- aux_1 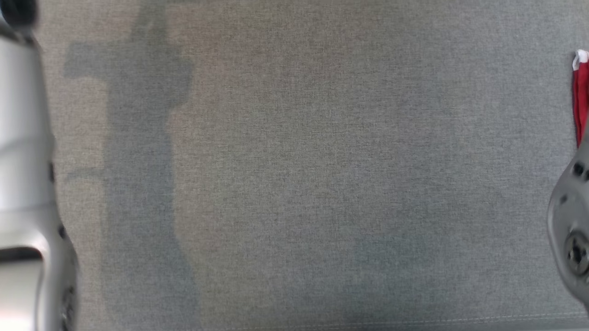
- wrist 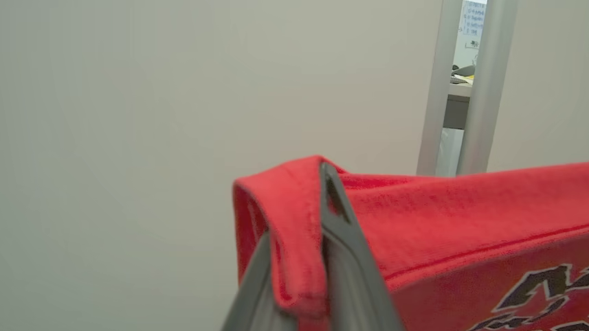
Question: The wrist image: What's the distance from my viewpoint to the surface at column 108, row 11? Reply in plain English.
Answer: 39.0 cm from the camera.

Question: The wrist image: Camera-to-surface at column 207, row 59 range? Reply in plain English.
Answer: About 40.8 cm from the camera.

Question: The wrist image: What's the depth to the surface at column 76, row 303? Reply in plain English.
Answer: Its depth is about 44.8 cm.

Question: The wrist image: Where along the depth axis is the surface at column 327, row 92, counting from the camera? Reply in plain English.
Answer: It's about 42.7 cm away.

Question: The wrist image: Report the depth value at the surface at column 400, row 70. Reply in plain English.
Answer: It's about 43.0 cm away.

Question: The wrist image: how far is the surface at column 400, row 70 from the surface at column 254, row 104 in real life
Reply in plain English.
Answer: Looks like 19.4 cm.

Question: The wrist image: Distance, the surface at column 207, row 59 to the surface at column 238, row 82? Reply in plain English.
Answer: Just about 4.7 cm.

